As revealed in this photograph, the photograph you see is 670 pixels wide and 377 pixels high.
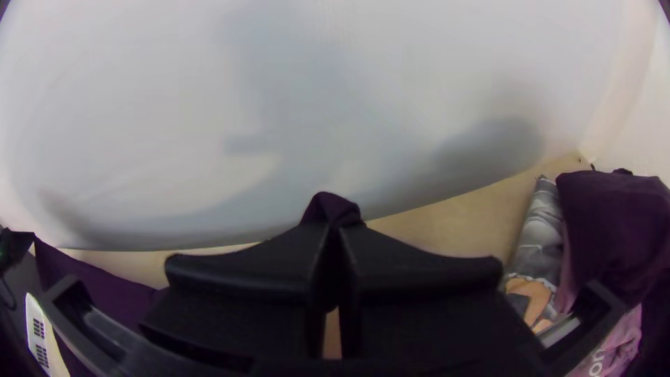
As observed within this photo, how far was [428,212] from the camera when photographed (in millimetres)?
228

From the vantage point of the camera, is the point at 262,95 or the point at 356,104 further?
the point at 356,104

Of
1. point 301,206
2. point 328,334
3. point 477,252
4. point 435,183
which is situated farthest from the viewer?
point 435,183

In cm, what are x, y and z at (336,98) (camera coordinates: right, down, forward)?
(0.1, -5.0, 18.9)

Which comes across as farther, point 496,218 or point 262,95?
point 496,218

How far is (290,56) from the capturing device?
156mm

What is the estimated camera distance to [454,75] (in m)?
0.193

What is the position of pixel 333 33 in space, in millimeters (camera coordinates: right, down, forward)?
(-1, -87, 150)

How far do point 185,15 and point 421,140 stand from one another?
245 mm

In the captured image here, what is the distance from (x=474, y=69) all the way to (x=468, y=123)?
0.072 meters

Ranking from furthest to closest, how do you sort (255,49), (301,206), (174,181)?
(301,206) → (174,181) → (255,49)

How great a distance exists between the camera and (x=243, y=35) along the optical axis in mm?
136

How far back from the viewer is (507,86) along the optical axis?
21.5 cm

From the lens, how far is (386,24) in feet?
0.492

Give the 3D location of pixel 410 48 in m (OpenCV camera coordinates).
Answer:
(0.059, -0.088, 0.168)

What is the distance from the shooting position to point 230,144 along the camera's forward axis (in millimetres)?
197

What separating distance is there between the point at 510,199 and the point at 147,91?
366mm

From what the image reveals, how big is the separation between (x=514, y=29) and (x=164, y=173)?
1.256ft

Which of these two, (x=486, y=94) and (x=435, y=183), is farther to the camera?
(x=435, y=183)

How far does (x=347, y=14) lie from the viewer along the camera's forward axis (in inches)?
5.54

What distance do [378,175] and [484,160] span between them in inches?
6.89

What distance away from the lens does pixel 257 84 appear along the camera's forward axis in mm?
165

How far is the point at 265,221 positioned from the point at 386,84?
0.694 feet
